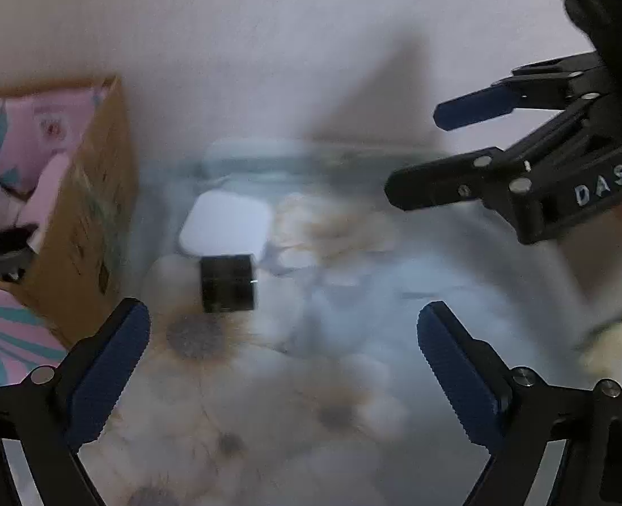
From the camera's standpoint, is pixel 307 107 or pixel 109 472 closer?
pixel 109 472

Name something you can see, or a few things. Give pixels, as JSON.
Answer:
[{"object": "small black cylinder", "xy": [228, 283]}, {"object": "flat white square case", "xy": [227, 224]}, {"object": "cardboard box", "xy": [81, 224]}]

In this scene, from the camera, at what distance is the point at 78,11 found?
0.144 meters

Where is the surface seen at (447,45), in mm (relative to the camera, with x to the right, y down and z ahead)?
(106, -152, 214)

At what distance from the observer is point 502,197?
0.126 m

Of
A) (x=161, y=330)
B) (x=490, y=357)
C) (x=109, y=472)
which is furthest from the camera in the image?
(x=161, y=330)

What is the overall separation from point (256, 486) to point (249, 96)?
0.242 metres

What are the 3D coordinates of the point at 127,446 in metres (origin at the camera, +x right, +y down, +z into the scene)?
(-0.099, 0.110, 0.152)

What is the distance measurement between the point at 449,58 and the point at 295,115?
0.426ft

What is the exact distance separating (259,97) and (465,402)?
217mm

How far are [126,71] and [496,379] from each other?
0.253 metres

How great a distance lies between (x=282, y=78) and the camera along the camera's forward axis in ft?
0.704

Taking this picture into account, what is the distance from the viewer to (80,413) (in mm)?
65

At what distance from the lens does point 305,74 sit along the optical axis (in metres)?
0.215

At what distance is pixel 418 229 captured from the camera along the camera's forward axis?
29.2 centimetres

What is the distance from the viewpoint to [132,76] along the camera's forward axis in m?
0.189

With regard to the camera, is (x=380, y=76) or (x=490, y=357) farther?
(x=380, y=76)

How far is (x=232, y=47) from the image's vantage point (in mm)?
192
